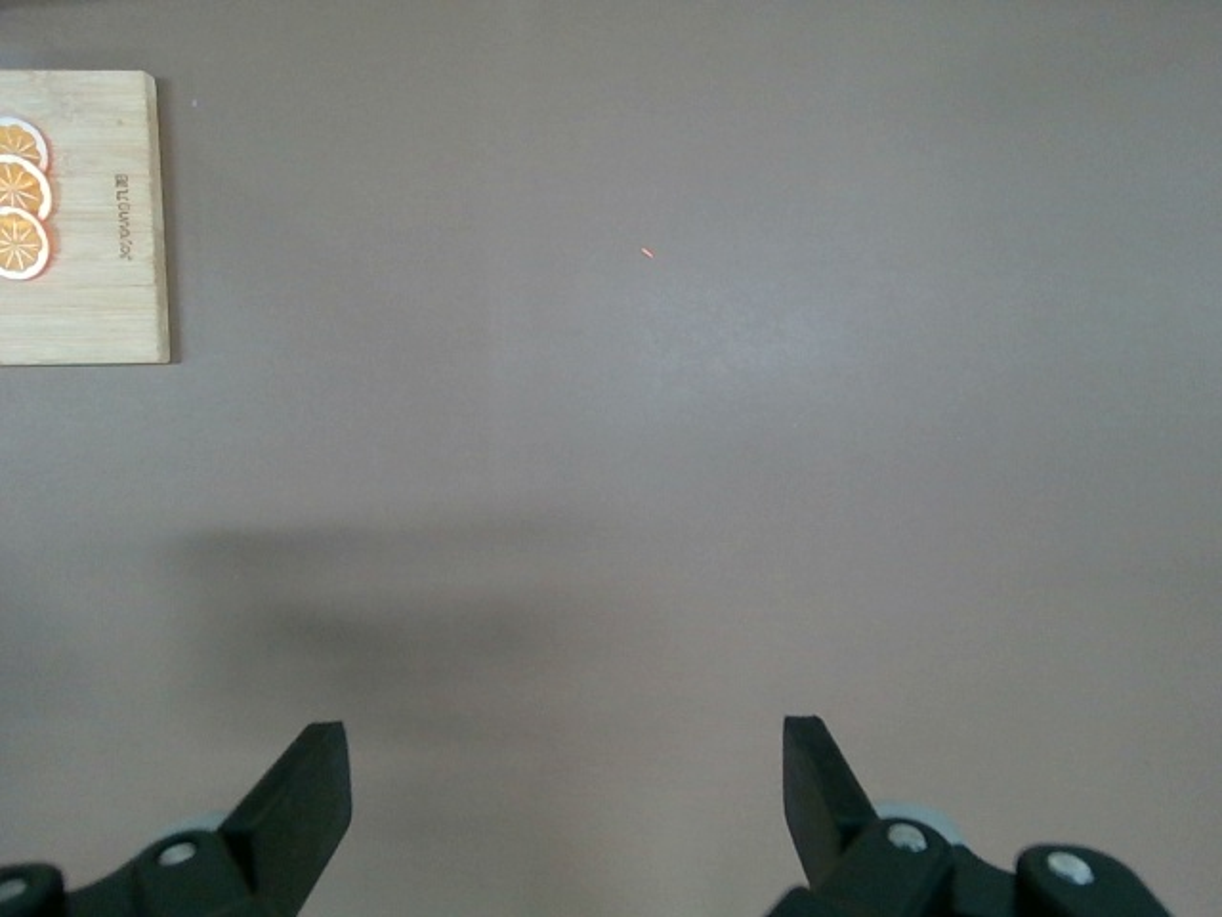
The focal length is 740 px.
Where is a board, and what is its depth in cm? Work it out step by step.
Pixel: (96, 306)
Edge pixels: (84, 71), (84, 363)
Size in pixels = 363 - 71 = 292 px
Physical size ≈ 23.7 cm
Distance from the camera = focal length · physical size / size in pixels = 740 · 23.7 / 292 = 60.1 cm
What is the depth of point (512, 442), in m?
0.639
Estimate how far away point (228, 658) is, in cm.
65.1
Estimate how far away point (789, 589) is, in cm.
65.1
